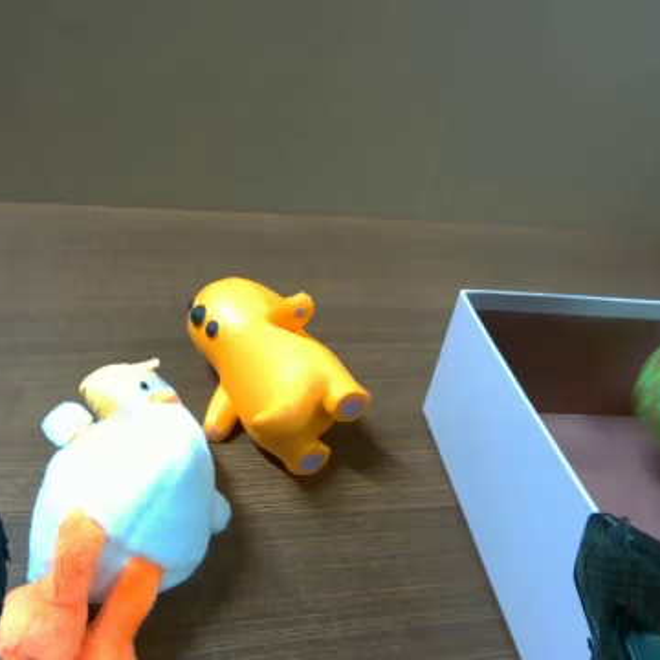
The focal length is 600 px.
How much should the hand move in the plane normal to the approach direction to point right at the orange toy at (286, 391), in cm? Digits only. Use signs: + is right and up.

(-0.4, -9.0)

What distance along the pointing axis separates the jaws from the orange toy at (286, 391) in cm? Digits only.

19.1

